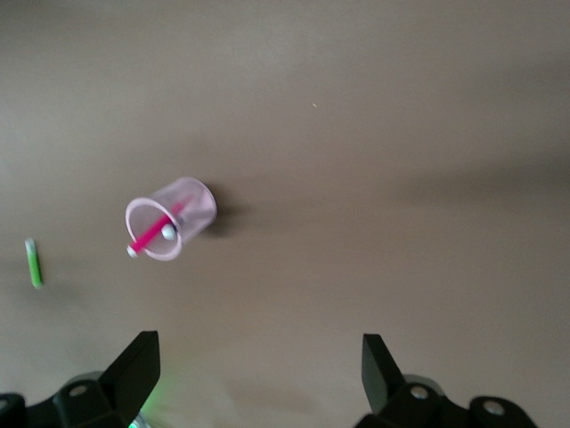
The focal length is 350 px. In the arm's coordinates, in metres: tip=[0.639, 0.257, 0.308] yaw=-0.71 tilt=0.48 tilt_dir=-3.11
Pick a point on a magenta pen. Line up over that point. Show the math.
Magenta pen: pixel (152, 234)
Where the gripper would land: (364, 165)
Offset right in the image ≈ -0.267 m
Offset up in the image ≈ -0.099 m
Image right, in the arm's axes = (cos(yaw), sin(yaw)) = (cos(-0.71), sin(-0.71)) = (0.758, -0.652)
Image up, in the arm's axes = (-sin(yaw), cos(yaw)) = (0.652, 0.758)
Move = offset right × image right + offset up × image up = -0.267 × (0.758, -0.652) + (-0.099) × (0.652, 0.758) = (-0.267, 0.099) m
New position = tip + move = (0.639, 0.257) + (-0.267, 0.099) = (0.372, 0.356) m
Length of the move = √((-0.267)² + 0.099²) = 0.285 m
Lined up before the move (within 0.02 m)? 0.285 ≥ 0.02, so no
